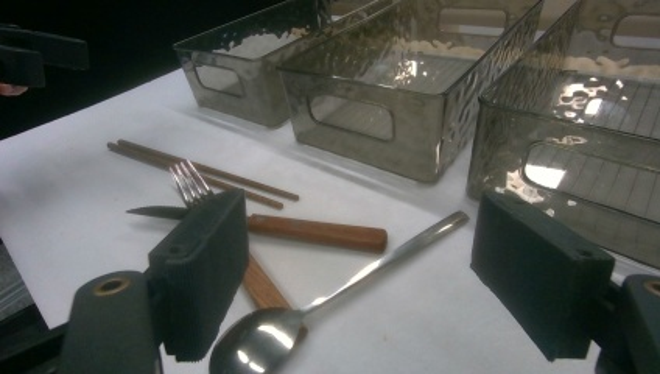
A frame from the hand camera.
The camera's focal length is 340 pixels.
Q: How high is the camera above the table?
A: 18.0cm
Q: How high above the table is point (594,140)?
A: 7.2cm
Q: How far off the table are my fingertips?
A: 10.2cm
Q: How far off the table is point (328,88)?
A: 6.7cm
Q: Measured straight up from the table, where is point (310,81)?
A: 7.1cm
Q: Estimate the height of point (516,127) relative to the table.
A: 6.9cm
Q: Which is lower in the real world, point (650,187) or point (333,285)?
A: point (333,285)
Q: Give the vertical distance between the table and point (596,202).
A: 3.6cm
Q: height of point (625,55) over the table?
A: 2.1cm
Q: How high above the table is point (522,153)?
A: 5.3cm
